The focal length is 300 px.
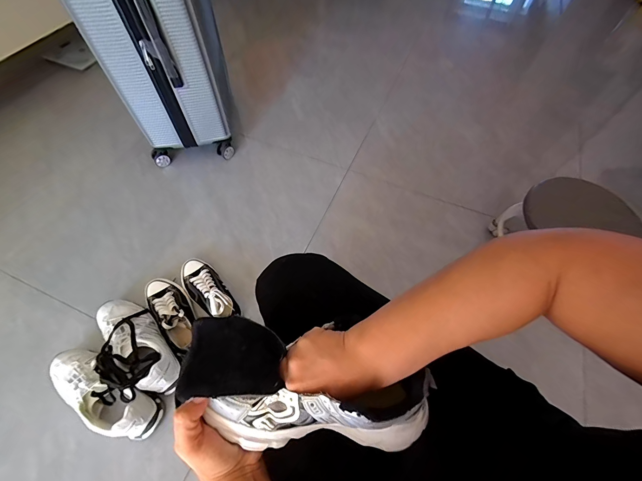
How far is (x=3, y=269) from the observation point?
0.89 metres

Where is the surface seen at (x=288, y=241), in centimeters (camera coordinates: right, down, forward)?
(-10.2, 0.4, 94.2)

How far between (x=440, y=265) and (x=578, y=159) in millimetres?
748

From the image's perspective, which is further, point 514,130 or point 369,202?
point 514,130

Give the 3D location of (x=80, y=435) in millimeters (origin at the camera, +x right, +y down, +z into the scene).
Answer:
(-531, 430, 659)

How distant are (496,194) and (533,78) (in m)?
0.53

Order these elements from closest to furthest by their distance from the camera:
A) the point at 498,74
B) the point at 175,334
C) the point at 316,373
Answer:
the point at 316,373, the point at 175,334, the point at 498,74

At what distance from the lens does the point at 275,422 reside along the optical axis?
0.939 feet

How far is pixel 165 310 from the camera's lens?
2.487ft

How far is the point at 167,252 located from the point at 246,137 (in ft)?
1.90

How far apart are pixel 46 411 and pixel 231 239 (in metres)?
0.59

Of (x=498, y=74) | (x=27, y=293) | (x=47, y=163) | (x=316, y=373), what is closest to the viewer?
(x=316, y=373)

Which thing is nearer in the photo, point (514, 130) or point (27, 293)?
point (27, 293)

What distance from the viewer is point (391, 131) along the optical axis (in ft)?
4.19

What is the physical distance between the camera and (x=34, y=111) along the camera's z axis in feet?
4.40

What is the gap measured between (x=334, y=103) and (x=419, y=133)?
0.41 metres

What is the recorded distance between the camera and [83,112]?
4.519 ft

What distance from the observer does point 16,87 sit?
1.35 m

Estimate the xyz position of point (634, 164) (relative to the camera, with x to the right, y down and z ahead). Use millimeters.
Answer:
(1109, -270, 1055)

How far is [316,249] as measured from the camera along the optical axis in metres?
0.93

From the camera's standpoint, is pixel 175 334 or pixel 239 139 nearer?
pixel 175 334

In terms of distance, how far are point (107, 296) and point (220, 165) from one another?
589 mm

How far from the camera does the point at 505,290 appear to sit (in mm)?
271
